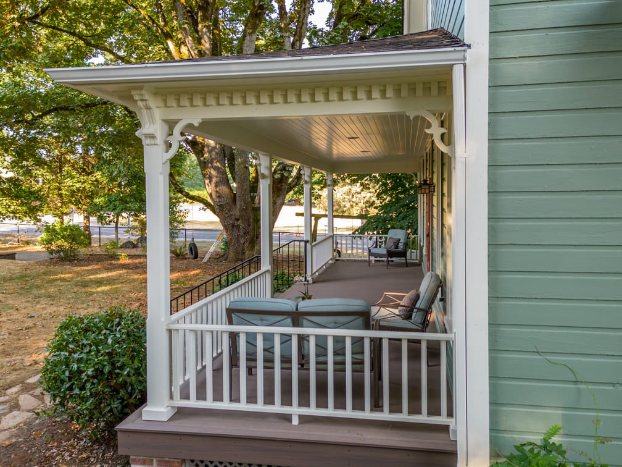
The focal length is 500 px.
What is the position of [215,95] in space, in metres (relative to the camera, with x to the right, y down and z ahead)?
(-0.70, -1.01, 3.68)

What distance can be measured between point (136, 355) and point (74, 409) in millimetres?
647

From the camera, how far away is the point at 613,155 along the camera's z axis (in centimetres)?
301

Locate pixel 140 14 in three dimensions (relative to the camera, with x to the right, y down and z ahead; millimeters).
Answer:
(-4403, -5666, 12984)

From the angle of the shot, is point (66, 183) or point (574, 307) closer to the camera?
point (574, 307)

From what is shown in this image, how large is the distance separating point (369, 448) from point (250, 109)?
8.24 feet

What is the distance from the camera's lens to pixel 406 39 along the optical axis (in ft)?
12.9

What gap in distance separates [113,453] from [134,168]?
13.0 meters

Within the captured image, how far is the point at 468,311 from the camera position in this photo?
312cm

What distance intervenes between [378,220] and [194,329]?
11556mm

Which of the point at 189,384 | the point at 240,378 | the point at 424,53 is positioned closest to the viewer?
the point at 424,53

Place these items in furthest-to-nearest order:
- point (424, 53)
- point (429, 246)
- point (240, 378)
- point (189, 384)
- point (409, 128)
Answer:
point (429, 246) → point (409, 128) → point (189, 384) → point (240, 378) → point (424, 53)

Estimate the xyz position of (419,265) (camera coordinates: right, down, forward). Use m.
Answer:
(2.58, 0.76, 11.93)

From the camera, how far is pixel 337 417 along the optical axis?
3.63m

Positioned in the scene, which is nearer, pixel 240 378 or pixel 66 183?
pixel 240 378

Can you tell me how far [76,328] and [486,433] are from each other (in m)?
3.43

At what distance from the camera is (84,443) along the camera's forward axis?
4.49 meters

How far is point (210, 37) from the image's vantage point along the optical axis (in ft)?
38.6

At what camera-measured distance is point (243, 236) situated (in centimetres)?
1417

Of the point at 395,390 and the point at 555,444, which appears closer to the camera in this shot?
the point at 555,444

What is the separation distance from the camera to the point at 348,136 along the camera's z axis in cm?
669

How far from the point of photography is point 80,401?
13.4 feet

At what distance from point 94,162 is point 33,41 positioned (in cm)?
742
